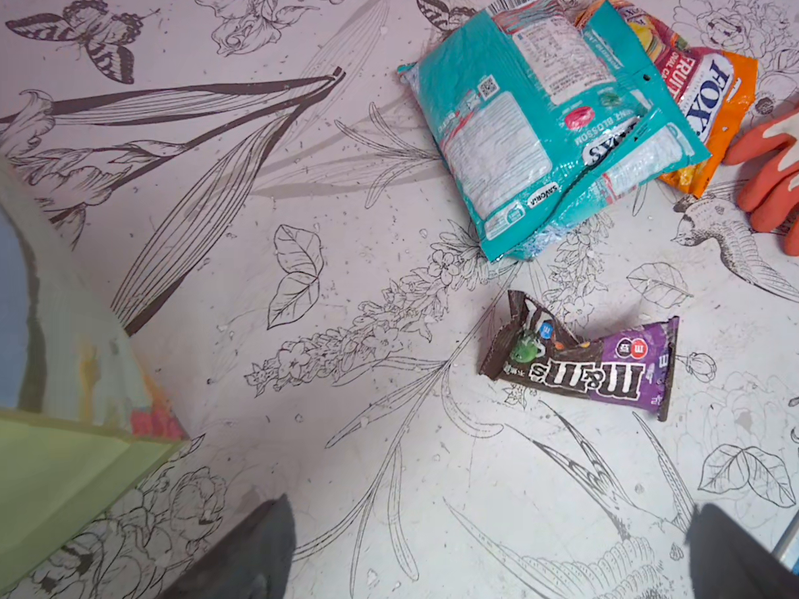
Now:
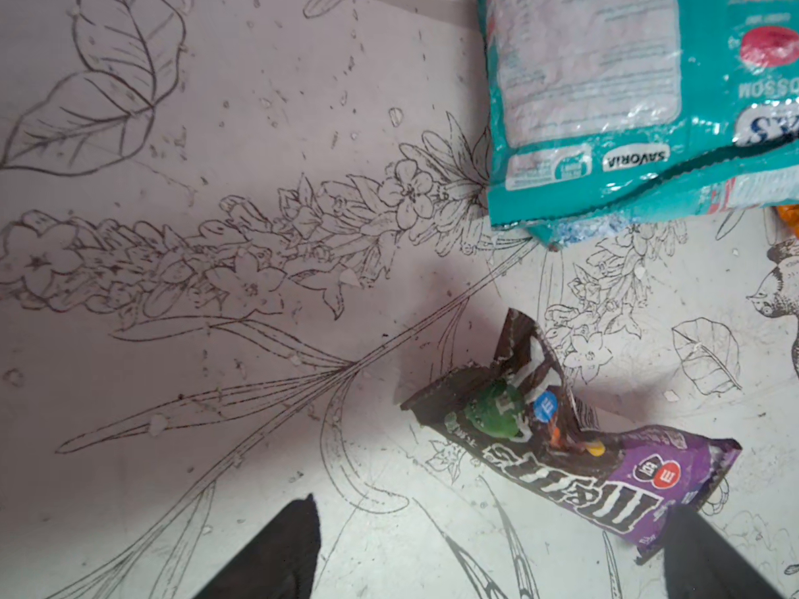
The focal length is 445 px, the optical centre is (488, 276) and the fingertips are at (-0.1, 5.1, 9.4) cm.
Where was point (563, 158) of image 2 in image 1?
[508, 211]
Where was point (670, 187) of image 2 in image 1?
[568, 200]
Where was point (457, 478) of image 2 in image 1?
[525, 405]
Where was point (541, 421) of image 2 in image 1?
[546, 338]
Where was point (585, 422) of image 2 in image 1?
[580, 340]
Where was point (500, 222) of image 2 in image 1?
[494, 258]
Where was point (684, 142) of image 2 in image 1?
[562, 176]
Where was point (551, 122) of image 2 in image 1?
[495, 198]
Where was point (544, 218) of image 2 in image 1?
[515, 246]
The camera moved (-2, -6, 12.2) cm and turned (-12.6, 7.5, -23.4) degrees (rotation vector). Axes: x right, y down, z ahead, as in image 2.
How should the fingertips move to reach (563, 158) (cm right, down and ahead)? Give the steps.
In image 1: (508, 211)
Lens distortion: small
Without the rotation = (508, 211) rotated by (12.6, -7.5, 23.4) degrees = (497, 111)
Disparity in x = 497 - 563 = -66 px
Pixels from centre = 497 - 488 = 9 px
Depth = (focal length × move right - pixels from centre × move ahead) / disparity = (445 × (-2) - 9 × 12.2) / (-66) = (-890 - 109.8) / (-66) = -999.8 / (-66) = 15.1 cm
Right of the camera ≈ 2.6 cm
Down from the camera ≈ -3.8 cm
Offset = (right, down, depth) - fingertips = (2.6, -3.8, 15.1) - (-0.1, 5.1, 9.4) = (2.7, -8.9, 5.7) cm
Between the fingers? no
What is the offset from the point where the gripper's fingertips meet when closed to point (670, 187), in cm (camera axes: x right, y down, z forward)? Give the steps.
In image 1: (568, 200)
Lens distortion: small
Without the rotation = (568, 200) rotated by (12.6, -7.5, 23.4) degrees = (558, 128)
Disparity in x = 558 - 670 = -112 px
Pixels from centre = 558 - 488 = 70 px
Depth = (focal length × move right - pixels from centre × move ahead) / disparity = (445 × (-2) - 70 × 12.2) / (-112) = (-890 - 854) / (-112) = -1744 / (-112) = 15.6 cm
Right of the camera ≈ 6.4 cm
Down from the camera ≈ -2.9 cm
Offset = (right, down, depth) - fingertips = (6.4, -2.9, 15.6) - (-0.1, 5.1, 9.4) = (6.5, -8.0, 6.2) cm
Between the fingers? no
